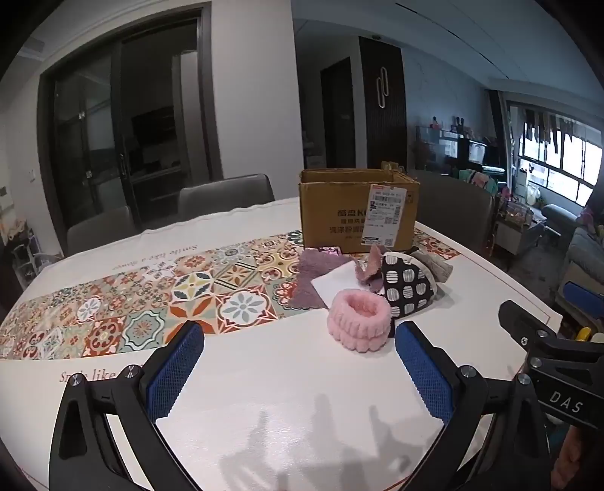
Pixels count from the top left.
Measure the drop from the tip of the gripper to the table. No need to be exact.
144 mm

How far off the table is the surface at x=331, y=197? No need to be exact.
123 mm

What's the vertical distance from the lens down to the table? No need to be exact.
240 mm

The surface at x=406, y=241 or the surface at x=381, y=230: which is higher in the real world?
the surface at x=381, y=230

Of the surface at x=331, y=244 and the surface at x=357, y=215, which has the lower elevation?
the surface at x=331, y=244

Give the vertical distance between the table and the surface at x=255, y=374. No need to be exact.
0 mm

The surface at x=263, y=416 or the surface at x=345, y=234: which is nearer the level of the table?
the surface at x=263, y=416

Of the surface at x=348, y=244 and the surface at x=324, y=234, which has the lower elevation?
the surface at x=348, y=244

